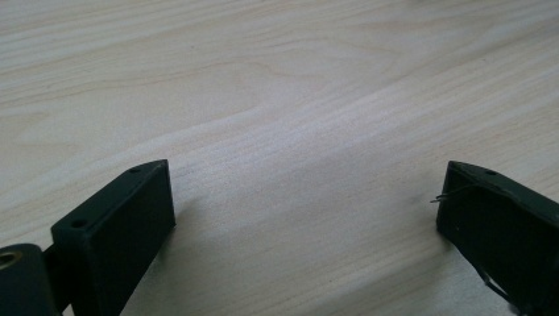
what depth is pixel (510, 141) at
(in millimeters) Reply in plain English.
Pixel (510, 141) sits about 112 millimeters away.
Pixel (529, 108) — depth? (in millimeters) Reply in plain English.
About 120 millimeters.
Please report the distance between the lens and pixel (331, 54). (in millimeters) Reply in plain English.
Maybe 134 millimeters.
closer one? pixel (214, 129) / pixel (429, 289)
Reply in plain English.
Pixel (429, 289) sits closer.
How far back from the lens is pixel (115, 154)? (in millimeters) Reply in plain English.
Pixel (115, 154) sits about 111 millimeters away.
